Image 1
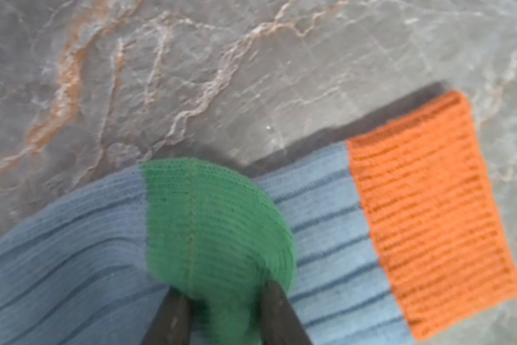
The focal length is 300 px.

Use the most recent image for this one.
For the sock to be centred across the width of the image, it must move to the right.
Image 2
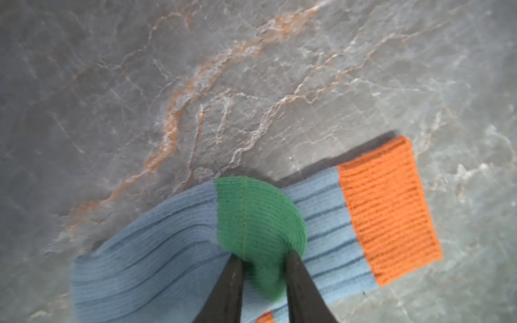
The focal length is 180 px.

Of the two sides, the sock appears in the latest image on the left.
